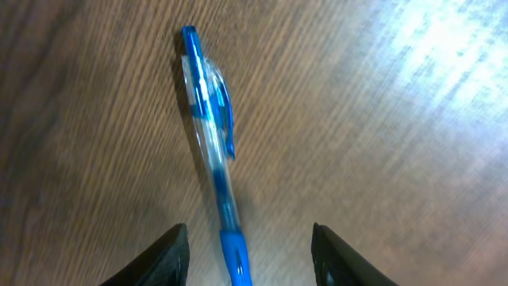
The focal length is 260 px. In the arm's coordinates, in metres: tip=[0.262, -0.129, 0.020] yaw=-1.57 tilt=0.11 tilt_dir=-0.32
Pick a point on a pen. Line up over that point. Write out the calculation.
Pen: pixel (205, 84)
Going straight down, the gripper lands at: (249, 192)
Gap right in the picture: about -0.018 m
Gap up in the picture: about 0.052 m
Picture right, in the arm's axes = (cos(yaw), sin(yaw)) = (cos(-1.57), sin(-1.57)) = (0.001, -1.000)
Picture up, in the arm's axes = (-sin(yaw), cos(yaw)) = (1.000, 0.001)
Move = gap right * picture right + gap up * picture up = -0.018 * (0.001, -1.000) + 0.052 * (1.000, 0.001) = (0.052, 0.018) m
New position = tip + move = (0.262, -0.129) + (0.052, 0.018) = (0.314, -0.111) m
Distance to move = sqrt(0.052^2 + 0.018^2) = 0.055 m
Lined up before the move (within 0.02 m)? 0.055 >= 0.02, so no
